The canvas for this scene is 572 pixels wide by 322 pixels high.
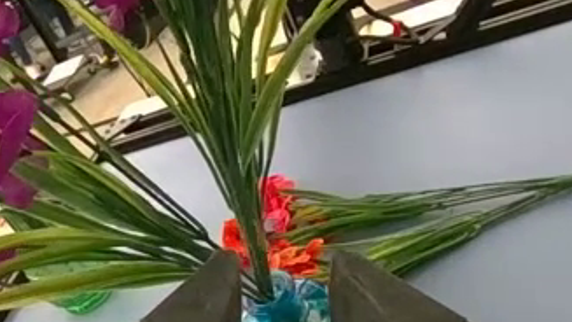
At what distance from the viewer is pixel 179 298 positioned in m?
0.080

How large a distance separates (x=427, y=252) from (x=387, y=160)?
141mm

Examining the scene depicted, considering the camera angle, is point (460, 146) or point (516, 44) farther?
point (516, 44)

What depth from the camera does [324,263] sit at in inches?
16.88

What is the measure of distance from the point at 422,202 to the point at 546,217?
8.7cm

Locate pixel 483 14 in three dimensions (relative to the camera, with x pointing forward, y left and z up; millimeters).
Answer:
(646, -215, 160)

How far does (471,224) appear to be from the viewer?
42.8 cm

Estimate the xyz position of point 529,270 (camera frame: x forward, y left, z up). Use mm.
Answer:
(385, -158, -72)

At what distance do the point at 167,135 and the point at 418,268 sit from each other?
461 millimetres

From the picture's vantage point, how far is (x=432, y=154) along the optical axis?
524mm

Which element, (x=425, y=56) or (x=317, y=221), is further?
(x=425, y=56)

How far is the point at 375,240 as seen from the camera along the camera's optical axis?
1.439 feet

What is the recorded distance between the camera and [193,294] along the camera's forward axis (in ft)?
0.275

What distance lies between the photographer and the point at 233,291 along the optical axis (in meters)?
0.086

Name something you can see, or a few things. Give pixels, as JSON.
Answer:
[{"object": "purple sprig", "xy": [247, 63]}]

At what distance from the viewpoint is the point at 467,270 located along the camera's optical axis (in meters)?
0.404

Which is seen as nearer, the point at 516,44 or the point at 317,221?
the point at 317,221

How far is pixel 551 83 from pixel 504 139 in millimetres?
87
